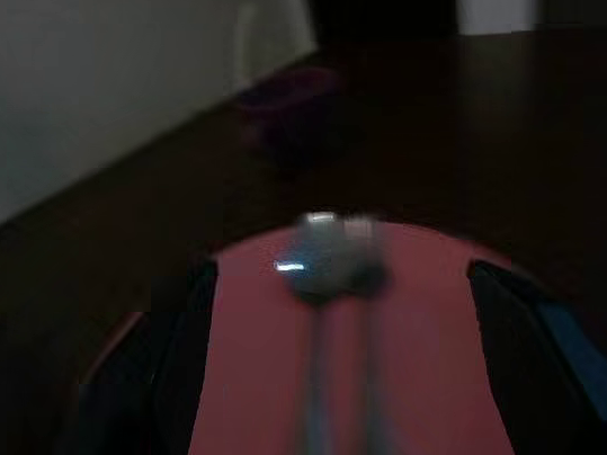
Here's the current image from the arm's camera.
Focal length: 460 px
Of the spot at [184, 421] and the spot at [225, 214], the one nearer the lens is the spot at [184, 421].
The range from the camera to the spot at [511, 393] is 0.09m.
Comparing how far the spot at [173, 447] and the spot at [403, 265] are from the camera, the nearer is the spot at [173, 447].
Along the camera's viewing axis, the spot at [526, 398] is 0.08m out.
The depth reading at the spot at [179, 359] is 0.08m.
